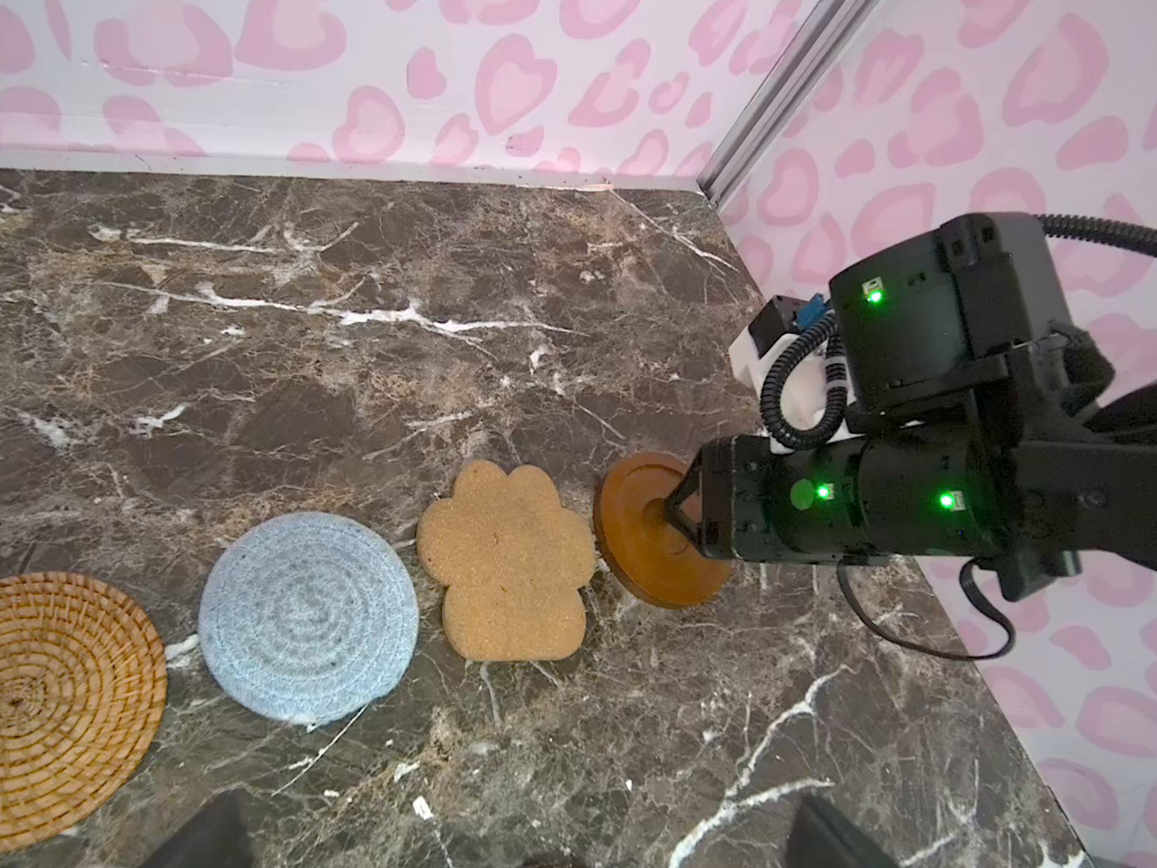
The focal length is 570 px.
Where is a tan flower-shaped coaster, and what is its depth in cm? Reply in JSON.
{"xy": [503, 544], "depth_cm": 35.2}
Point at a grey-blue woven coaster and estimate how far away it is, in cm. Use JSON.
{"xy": [306, 622], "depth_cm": 29.3}
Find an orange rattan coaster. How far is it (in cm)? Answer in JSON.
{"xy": [7, 706], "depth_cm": 23.9}
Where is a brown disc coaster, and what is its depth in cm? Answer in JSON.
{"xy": [649, 555], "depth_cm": 38.5}
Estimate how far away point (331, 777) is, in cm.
27.7
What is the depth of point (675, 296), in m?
0.527
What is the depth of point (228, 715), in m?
0.271
